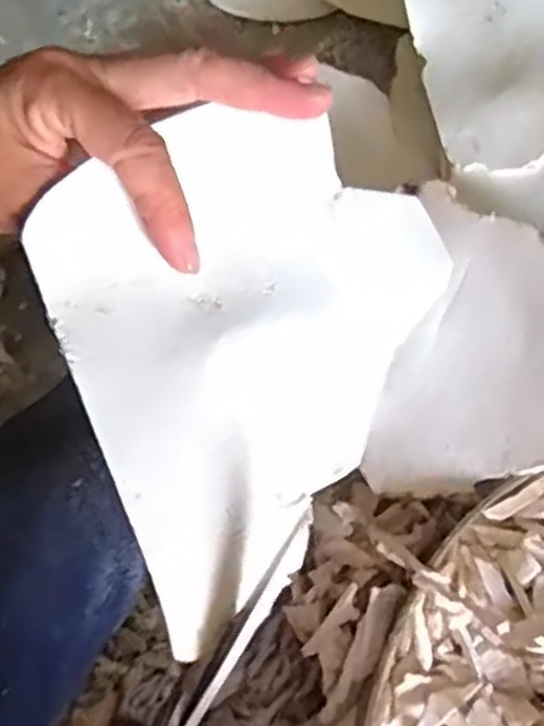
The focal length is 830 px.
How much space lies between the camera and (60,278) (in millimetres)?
280

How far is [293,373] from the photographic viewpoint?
11.33 inches

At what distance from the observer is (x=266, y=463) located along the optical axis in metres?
0.278

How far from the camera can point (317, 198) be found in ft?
1.009

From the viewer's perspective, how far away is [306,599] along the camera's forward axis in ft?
1.252

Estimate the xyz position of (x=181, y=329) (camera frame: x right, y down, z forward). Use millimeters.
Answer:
(-30, -12, 284)

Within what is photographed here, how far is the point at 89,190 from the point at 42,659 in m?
0.297

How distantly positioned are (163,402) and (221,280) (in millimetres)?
49

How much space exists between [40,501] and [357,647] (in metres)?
0.216

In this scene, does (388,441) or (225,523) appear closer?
(225,523)

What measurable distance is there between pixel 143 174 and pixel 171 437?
87 mm

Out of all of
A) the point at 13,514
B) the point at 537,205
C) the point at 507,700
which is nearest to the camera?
the point at 507,700

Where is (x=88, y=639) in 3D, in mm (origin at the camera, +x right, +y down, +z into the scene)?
(-104, 156, 505)

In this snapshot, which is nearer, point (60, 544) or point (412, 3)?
point (412, 3)

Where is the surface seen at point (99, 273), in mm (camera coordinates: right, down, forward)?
(-58, -31, 284)

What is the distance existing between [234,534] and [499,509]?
0.154 meters

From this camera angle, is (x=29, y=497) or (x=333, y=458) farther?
(x=29, y=497)

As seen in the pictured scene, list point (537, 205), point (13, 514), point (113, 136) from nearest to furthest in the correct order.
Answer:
point (113, 136)
point (537, 205)
point (13, 514)

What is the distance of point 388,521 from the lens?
39.2cm

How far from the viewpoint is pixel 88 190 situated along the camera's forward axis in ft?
0.938

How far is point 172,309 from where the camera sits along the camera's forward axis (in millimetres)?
286

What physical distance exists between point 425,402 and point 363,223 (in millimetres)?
104

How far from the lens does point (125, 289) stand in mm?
284
